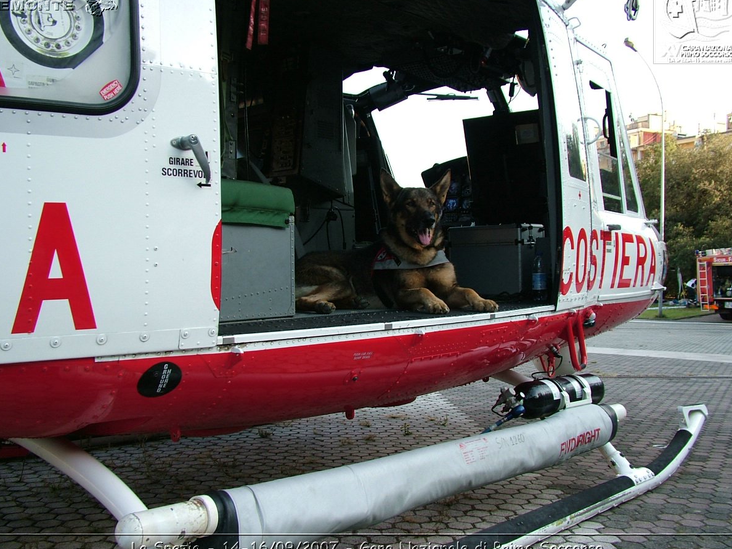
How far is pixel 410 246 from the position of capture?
4546 millimetres

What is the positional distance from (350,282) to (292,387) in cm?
189

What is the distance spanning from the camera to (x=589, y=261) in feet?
16.0

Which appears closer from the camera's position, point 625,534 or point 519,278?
point 625,534

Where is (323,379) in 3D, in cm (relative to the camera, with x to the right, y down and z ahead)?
(-21, 51, 305)

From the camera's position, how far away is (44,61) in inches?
89.5

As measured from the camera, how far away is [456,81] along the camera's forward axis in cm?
615

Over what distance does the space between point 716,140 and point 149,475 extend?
3310 cm

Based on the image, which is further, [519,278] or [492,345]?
[519,278]

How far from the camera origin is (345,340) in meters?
3.06

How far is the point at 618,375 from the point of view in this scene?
957 cm

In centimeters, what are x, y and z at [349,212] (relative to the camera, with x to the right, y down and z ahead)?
(-18, -65, 648)

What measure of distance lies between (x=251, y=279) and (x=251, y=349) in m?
0.60

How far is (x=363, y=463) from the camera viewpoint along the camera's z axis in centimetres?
298

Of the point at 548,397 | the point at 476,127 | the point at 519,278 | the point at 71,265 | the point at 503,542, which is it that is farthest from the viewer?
the point at 476,127

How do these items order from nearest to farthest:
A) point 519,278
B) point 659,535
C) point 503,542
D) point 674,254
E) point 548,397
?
point 503,542
point 659,535
point 548,397
point 519,278
point 674,254

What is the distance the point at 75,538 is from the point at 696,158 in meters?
33.5

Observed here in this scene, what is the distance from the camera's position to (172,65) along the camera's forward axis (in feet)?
8.27

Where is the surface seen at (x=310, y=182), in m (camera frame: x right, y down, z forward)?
(-0.53, -0.89, 5.98)

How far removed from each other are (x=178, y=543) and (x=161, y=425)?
2.05 ft

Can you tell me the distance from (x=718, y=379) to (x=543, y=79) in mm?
6521

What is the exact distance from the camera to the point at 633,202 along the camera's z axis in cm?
613
